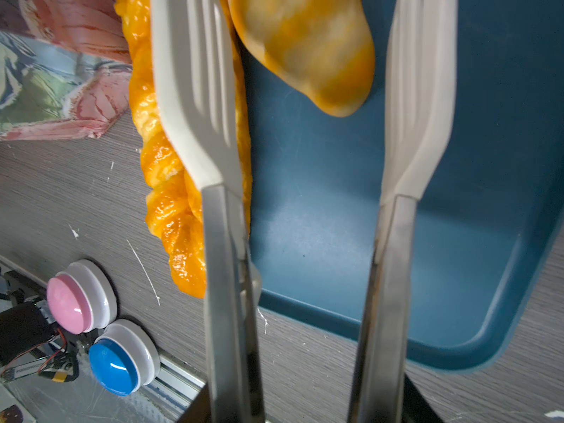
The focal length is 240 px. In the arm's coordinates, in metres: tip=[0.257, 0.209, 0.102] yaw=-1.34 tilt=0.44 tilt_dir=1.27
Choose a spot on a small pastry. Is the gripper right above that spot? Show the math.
Small pastry: pixel (308, 48)
Going straight down, the gripper lands at: (351, 260)
Error right in the image ~ -0.017 m
Error up in the image ~ 0.115 m
Image right, in the arm's axes = (cos(yaw), sin(yaw)) = (cos(-1.34), sin(-1.34)) = (0.229, -0.973)
Image up, in the arm's axes = (-sin(yaw), cos(yaw)) = (0.973, 0.229)
Move = error right * image right + error up * image up = -0.017 * (0.229, -0.973) + 0.115 * (0.973, 0.229) = (0.108, 0.043) m
Goal = tip + move = (0.257, 0.209) + (0.108, 0.043) = (0.365, 0.252) m
Distance to move = sqrt(0.108**2 + 0.043**2) = 0.116 m
Lined up (within 0.02 m)? 0.116 >= 0.02, so no
